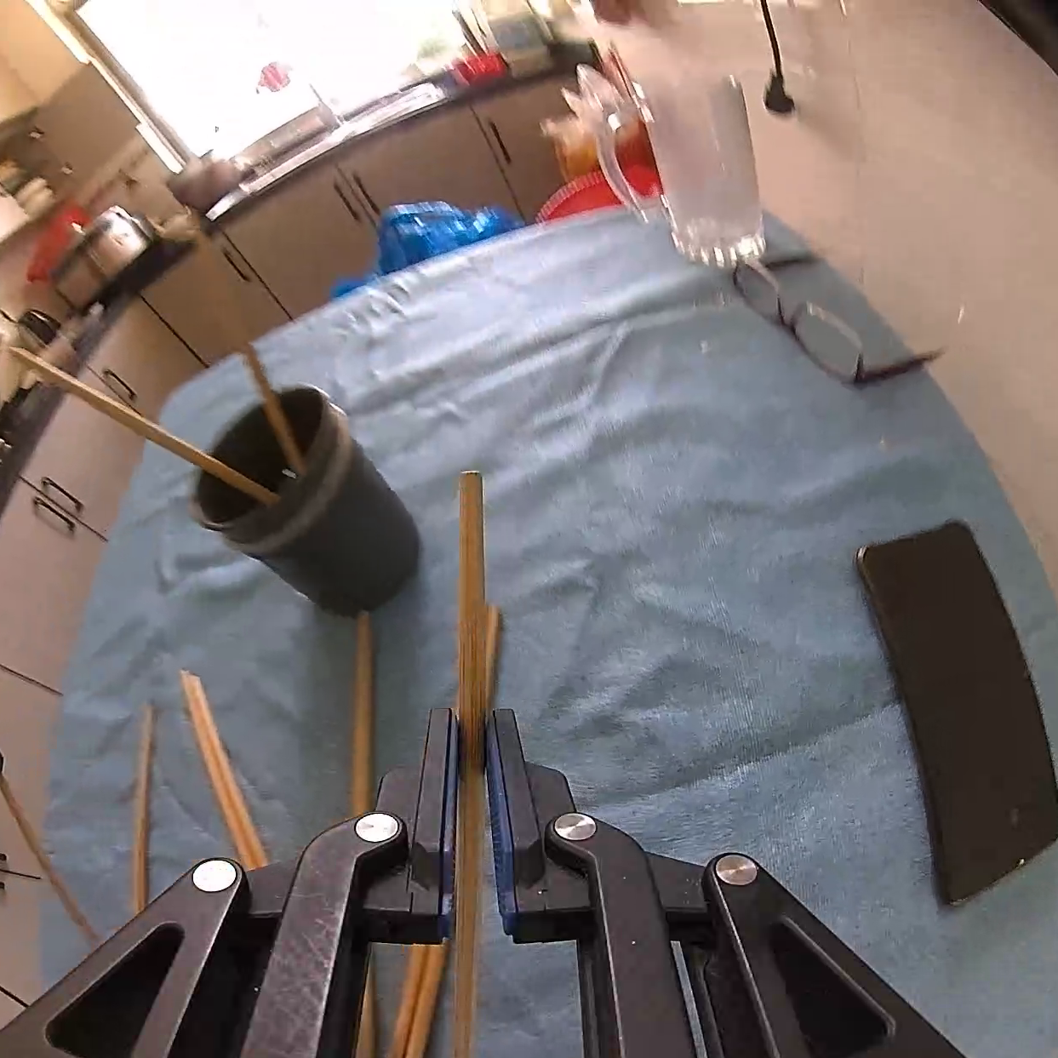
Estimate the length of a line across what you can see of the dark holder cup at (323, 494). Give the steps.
Physical size ≈ 7.0 cm
Edges: (270, 568), (359, 445)
Size in the image = √((359 − 270)² + (568 − 445)²) = 152 px
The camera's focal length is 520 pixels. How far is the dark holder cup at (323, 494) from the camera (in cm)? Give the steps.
Distance = focal length × physical size / size in the image = 520 × 7.0 / 152 = 23.9 cm
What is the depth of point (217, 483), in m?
0.233
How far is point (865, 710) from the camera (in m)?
0.162
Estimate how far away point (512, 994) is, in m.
0.163
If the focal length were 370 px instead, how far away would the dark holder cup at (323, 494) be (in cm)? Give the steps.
Distance = focal length × physical size / size in the image = 370 × 7.0 / 152 = 17.0 cm
